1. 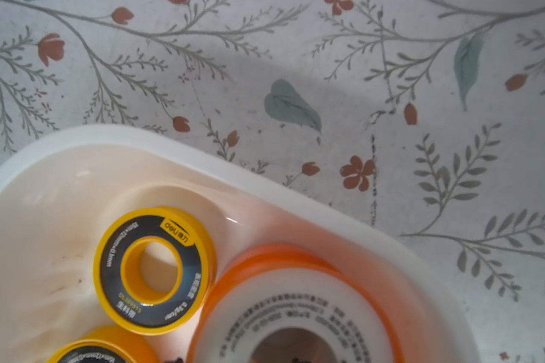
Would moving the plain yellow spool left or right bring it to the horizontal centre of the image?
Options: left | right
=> right
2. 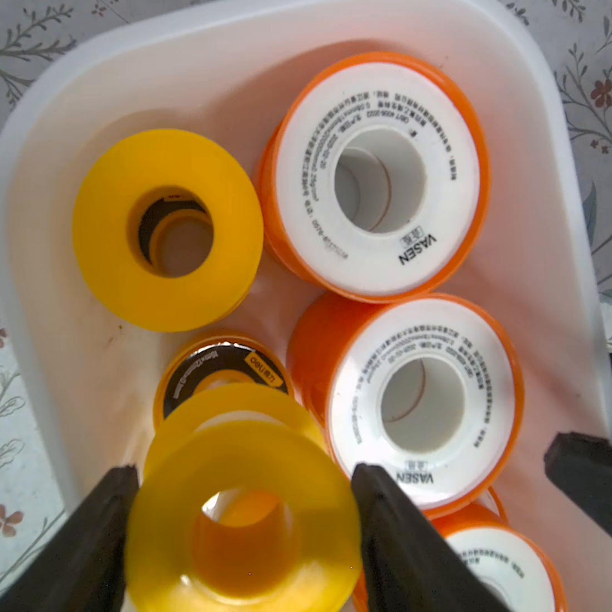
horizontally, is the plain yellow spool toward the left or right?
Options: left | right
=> left
